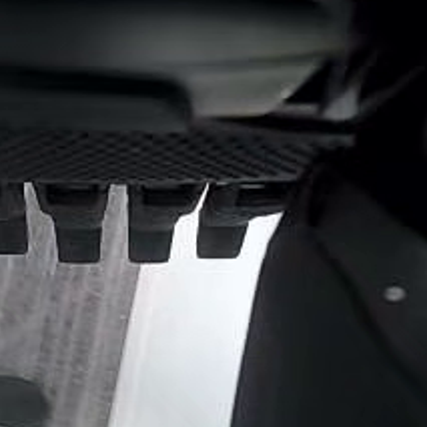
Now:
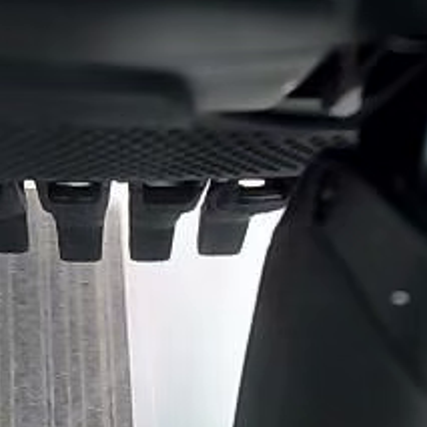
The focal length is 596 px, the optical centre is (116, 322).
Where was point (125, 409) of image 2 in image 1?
[126, 300]
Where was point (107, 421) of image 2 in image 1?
[104, 308]
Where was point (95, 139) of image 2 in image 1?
on the gripper
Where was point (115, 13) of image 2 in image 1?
on the gripper
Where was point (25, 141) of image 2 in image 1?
on the gripper
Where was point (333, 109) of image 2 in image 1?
on the gripper
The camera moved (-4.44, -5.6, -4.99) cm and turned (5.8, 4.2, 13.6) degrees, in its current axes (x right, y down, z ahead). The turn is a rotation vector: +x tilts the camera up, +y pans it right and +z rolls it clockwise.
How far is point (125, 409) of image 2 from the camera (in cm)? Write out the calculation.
In image 1: (126, 300)
Lens distortion: small
With the camera's turn undone = (126, 300) rotated by (-5.8, -4.2, -13.6) degrees = (84, 363)
Shift in y = 363 - 409 = -46 px
Pixels from centre = 363 - 322 = 41 px
Depth = (focal length · move down - pixels from centre · move ahead) / shift = (596 · (-5.6) - 41 · (-4.99)) / (-46) = (-3337.6 - (-204.59)) / (-46) = -3133.01 / (-46) = 68.1 cm
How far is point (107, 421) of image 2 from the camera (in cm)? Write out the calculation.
In image 1: (104, 308)
Lens distortion: small
With the camera's turn undone = (104, 308) rotated by (-5.8, -4.2, -13.6) degrees = (65, 376)
Shift in y = 376 - 421 = -45 px
Pixels from centre = 376 - 322 = 54 px
Depth = (focal length · move down - pixels from centre · move ahead) / shift = (596 · (-5.6) - 54 · (-4.99)) / (-45) = (-3337.6 - (-269.46)) / (-45) = -3068.14 / (-45) = 68.2 cm
